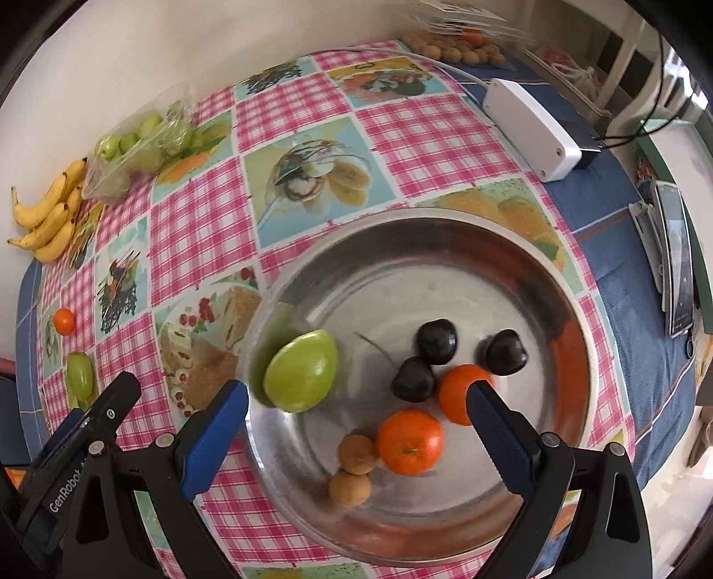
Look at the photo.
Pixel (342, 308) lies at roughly 18 cm from the camera.
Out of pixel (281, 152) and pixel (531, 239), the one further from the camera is pixel (281, 152).
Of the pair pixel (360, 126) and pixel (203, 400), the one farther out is pixel (360, 126).
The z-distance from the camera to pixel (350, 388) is 17 cm.
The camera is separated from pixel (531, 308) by 16 cm.
